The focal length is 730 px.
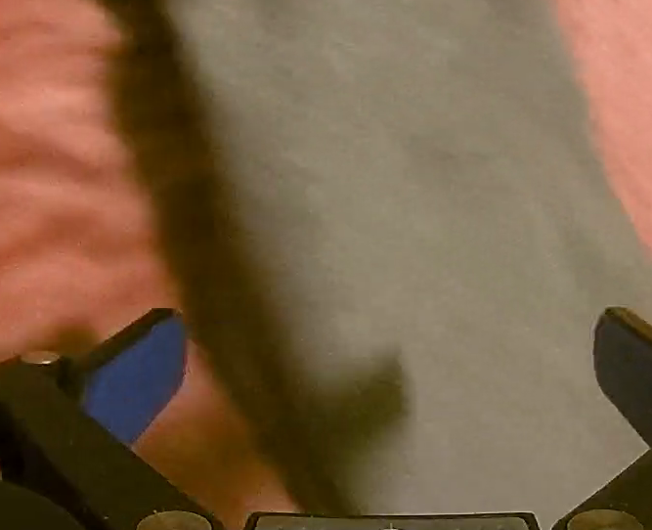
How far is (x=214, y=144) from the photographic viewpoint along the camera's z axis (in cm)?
17.6

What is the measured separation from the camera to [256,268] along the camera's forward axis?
0.567 feet

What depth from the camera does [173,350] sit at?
0.428 ft

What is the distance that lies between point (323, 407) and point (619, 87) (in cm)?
29.0

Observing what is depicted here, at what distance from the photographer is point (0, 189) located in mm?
152

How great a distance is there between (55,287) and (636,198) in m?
0.287

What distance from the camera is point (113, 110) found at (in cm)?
17.7

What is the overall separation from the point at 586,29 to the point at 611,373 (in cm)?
30.0

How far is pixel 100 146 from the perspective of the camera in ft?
0.564

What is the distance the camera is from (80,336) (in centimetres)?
15.7

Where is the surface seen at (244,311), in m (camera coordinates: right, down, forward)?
(-0.020, 0.011, 0.178)

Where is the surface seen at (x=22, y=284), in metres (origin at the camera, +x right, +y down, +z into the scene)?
(-0.066, 0.006, 0.151)

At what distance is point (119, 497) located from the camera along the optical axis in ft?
0.235

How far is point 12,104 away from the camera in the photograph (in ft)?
0.520

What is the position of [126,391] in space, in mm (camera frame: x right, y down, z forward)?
(-32, 21, 113)
